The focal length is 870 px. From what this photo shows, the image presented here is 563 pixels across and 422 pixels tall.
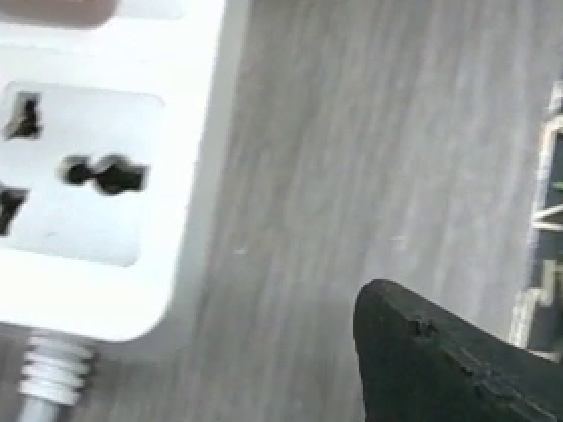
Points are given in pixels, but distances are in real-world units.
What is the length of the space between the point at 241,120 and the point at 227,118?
0.012 metres

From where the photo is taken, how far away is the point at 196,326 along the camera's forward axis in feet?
0.605

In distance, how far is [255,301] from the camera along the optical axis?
18.6 centimetres

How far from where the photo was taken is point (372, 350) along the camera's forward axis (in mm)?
144

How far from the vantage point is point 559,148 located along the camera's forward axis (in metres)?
0.193

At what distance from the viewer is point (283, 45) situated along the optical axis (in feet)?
0.657

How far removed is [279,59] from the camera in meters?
0.199

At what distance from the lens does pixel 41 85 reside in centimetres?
16.7

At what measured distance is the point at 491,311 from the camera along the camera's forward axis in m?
0.184

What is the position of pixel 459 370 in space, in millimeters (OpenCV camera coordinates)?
(20, 19, 110)

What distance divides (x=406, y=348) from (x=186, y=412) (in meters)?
0.067

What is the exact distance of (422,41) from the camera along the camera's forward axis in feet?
0.653

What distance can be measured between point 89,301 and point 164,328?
0.014 meters

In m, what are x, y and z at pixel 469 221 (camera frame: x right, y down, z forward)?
(0.037, 0.002, 0.189)

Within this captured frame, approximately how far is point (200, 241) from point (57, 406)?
0.155ft

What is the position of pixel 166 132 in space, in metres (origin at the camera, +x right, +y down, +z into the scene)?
(-0.022, -0.015, 0.163)
